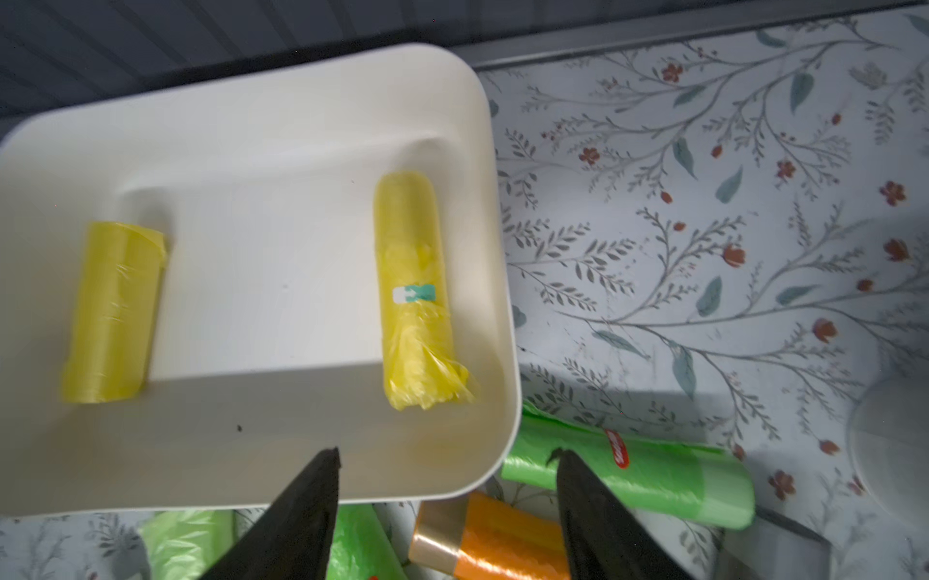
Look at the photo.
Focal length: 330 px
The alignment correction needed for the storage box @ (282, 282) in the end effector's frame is 0.143 m left and 0.033 m down.
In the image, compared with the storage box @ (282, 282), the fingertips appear lower.
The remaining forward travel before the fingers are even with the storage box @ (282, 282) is 0.183 m.
